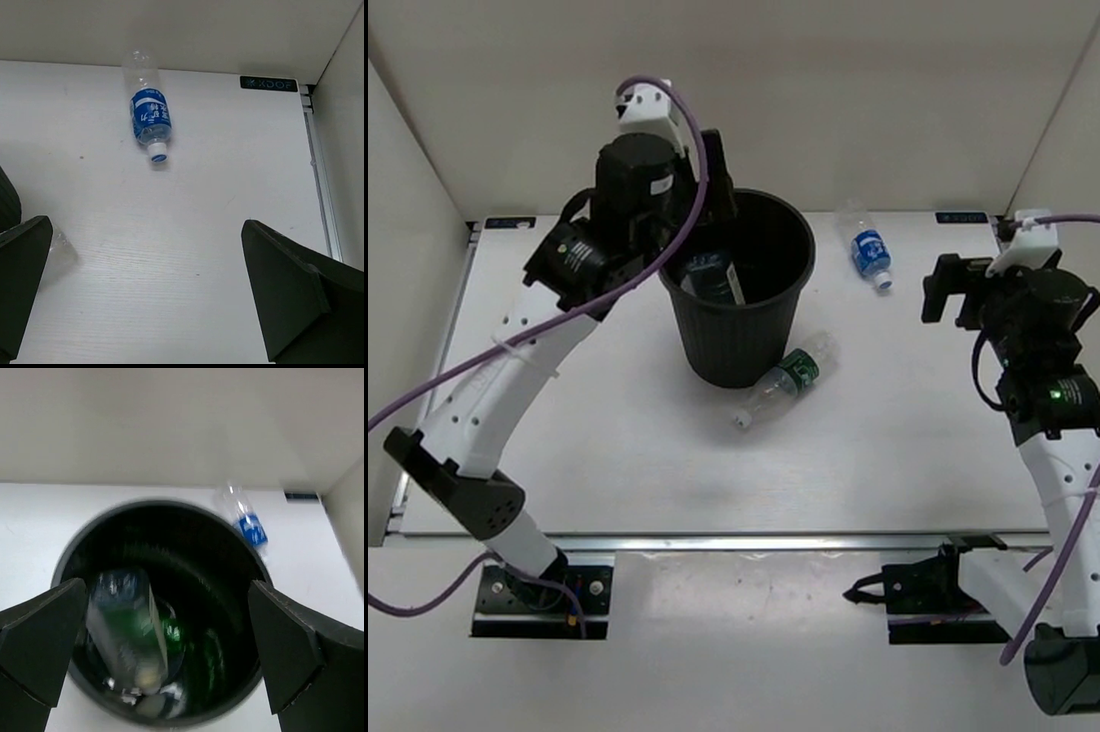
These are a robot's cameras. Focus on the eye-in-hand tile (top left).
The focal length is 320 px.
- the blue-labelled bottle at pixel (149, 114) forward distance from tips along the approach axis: 331 mm
